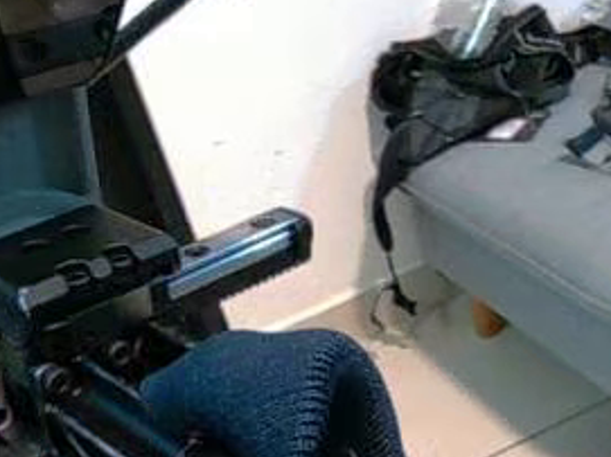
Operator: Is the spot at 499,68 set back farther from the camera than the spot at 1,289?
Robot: Yes
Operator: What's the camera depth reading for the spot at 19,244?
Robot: 18.8cm
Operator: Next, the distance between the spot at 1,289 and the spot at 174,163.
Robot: 104.6cm
